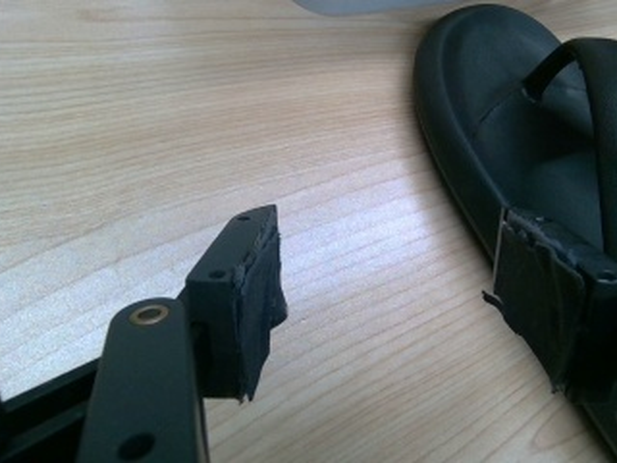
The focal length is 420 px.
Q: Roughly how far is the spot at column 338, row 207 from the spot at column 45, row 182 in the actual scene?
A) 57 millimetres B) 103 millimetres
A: B
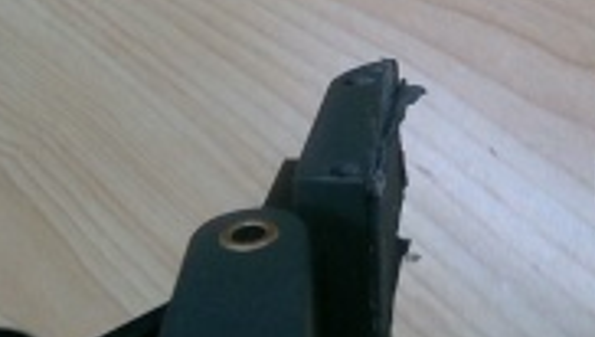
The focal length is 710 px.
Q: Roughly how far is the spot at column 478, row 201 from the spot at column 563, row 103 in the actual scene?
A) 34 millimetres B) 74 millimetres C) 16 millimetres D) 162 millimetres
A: A
